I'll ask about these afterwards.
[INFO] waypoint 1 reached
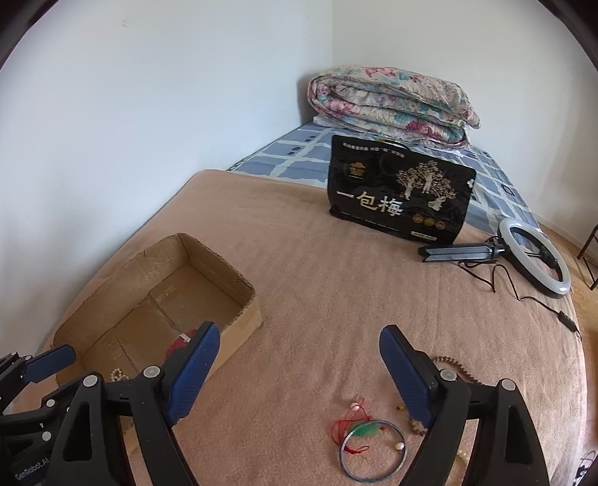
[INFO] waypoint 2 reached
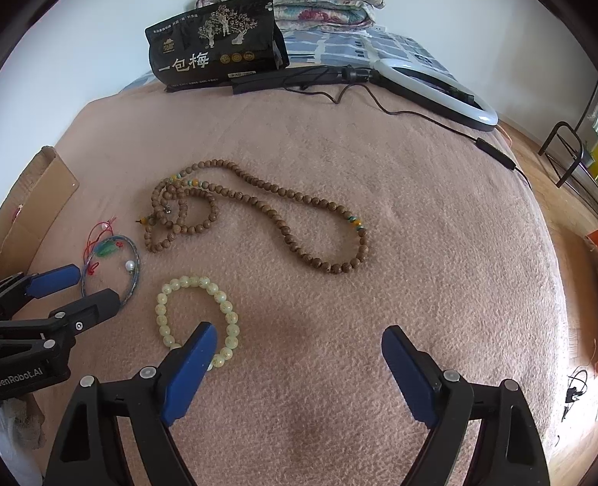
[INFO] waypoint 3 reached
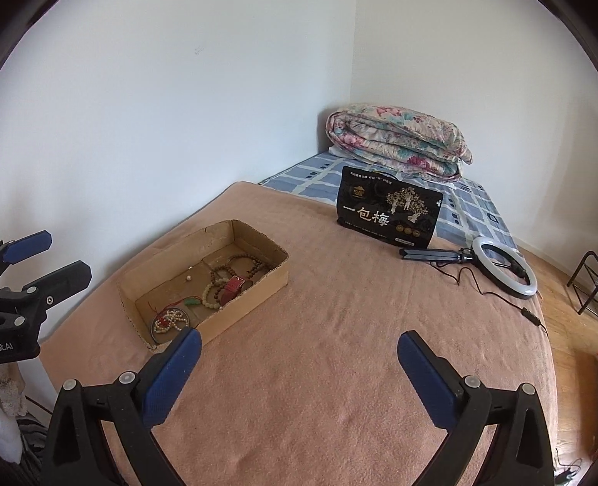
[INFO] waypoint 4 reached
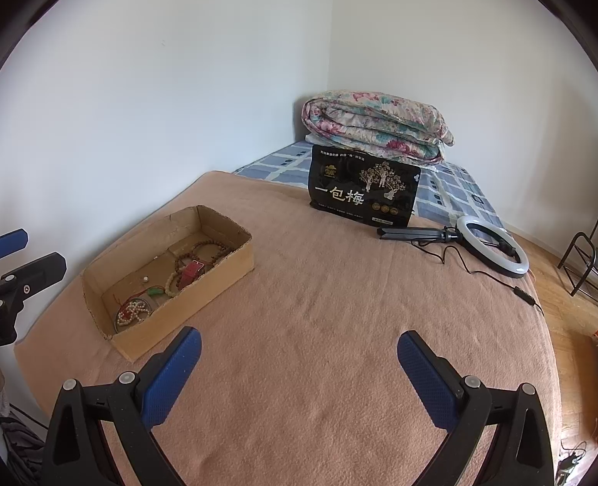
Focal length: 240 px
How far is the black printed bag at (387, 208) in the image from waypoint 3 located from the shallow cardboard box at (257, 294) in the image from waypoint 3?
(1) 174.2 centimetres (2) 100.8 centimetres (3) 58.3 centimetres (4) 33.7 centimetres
4

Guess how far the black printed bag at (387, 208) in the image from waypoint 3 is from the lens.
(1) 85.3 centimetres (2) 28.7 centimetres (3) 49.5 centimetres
3

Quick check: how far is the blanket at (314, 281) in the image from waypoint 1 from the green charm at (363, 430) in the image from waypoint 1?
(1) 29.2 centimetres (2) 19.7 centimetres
2

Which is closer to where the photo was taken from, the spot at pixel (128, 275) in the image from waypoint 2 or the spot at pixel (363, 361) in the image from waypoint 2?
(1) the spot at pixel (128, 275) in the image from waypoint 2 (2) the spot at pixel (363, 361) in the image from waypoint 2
2

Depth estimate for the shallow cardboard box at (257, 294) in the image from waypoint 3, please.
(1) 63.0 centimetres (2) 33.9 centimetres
2

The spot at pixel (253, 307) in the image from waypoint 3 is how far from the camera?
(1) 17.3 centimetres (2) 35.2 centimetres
2

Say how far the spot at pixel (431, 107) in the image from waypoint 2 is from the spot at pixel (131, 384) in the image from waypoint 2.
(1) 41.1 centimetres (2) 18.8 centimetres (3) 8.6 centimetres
1

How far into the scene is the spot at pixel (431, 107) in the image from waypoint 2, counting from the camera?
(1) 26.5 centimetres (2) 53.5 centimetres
1

